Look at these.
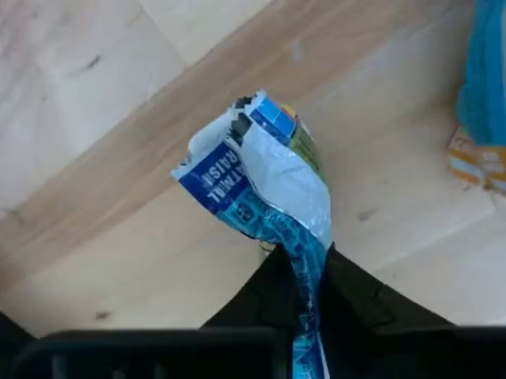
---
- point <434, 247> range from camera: 0.120 metres
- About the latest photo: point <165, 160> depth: 0.117 metres
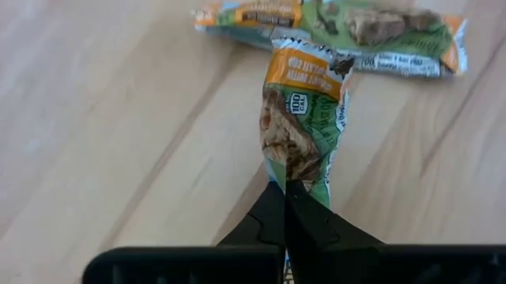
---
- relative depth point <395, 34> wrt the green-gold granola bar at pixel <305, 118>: 0.030 metres
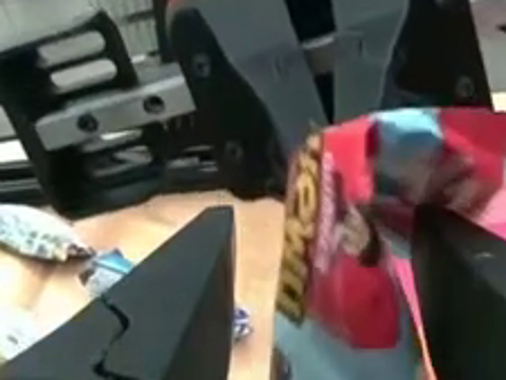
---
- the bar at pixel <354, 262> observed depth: 0.100 metres
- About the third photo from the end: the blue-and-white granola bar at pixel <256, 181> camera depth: 0.080 metres
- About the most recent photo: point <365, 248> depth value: 0.101 metres
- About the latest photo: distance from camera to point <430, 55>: 0.173 metres
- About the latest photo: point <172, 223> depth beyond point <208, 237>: 0.528 metres
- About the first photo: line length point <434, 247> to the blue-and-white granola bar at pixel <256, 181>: 0.079 metres
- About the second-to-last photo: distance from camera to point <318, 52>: 0.091 metres
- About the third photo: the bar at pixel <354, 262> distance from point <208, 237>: 0.021 metres
